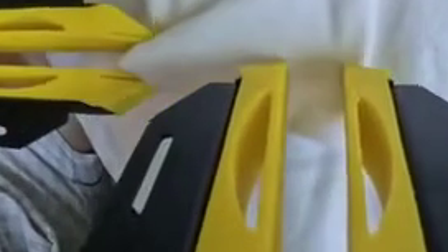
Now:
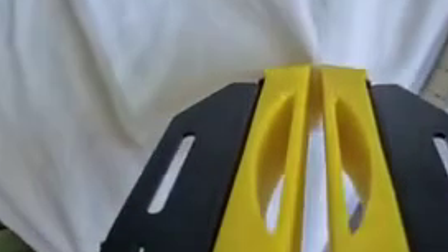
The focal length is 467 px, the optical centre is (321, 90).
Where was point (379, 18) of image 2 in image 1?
out of view
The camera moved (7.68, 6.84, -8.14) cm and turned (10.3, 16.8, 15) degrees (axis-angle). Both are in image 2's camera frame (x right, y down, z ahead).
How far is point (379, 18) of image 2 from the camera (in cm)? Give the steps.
Same point in image 1: out of view, so can't triangulate
Depth by eye ≈ 26.1 cm
